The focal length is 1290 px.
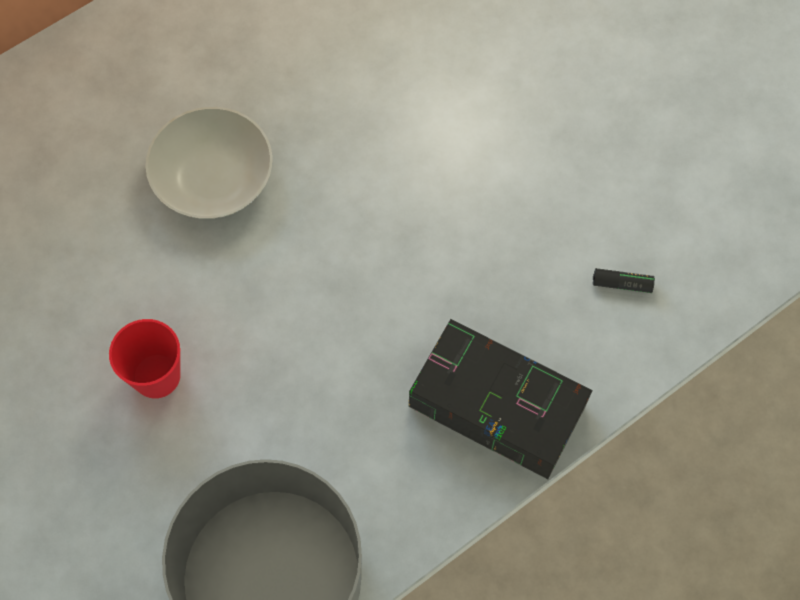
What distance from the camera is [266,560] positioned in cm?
140.6

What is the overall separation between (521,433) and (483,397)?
0.06 metres

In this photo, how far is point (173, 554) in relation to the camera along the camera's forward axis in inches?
52.56

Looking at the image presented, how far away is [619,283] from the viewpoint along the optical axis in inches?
59.84

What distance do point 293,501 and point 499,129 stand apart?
1.749 ft

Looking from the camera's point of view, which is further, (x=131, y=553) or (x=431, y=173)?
(x=431, y=173)

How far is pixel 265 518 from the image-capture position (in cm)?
142.4

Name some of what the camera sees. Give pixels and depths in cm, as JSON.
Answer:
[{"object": "bowl", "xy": [209, 162], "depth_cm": 159.5}, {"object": "box", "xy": [499, 398], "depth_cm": 142.2}]

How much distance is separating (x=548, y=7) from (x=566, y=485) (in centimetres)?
101.2

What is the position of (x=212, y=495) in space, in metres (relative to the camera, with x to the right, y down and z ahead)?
(-0.198, 0.207, 1.371)

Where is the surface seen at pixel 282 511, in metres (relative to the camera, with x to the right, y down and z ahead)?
(-0.129, 0.233, 1.427)

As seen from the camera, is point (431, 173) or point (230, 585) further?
point (431, 173)

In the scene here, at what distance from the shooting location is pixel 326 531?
1419mm

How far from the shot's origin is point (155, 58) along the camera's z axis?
1.66 metres

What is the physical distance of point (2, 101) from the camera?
163.1 cm

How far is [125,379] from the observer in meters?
1.41

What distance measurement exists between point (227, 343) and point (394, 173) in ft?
0.97

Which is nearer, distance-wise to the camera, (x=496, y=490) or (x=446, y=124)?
(x=496, y=490)
